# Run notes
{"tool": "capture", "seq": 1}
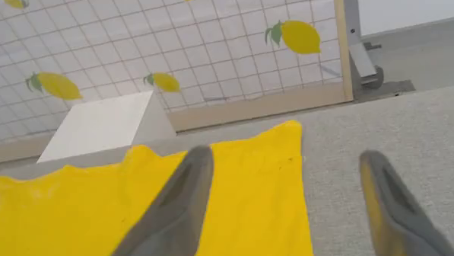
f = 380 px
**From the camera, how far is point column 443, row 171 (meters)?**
0.262

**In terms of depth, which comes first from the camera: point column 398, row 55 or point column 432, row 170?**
point column 432, row 170

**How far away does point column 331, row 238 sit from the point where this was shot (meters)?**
0.248

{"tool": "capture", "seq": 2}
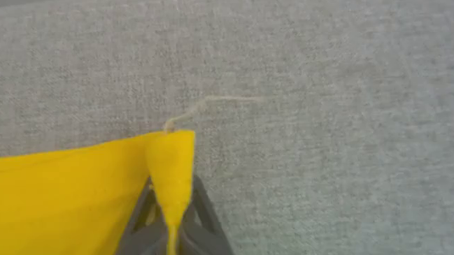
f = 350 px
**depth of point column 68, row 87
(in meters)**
0.116

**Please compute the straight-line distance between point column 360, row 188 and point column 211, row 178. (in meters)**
0.049

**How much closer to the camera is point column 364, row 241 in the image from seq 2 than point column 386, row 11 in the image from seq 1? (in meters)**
0.823

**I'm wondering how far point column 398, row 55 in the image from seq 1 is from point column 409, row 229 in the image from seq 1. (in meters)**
1.044

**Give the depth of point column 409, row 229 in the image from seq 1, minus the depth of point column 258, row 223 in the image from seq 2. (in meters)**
-0.039

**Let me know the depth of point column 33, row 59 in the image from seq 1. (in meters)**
0.921

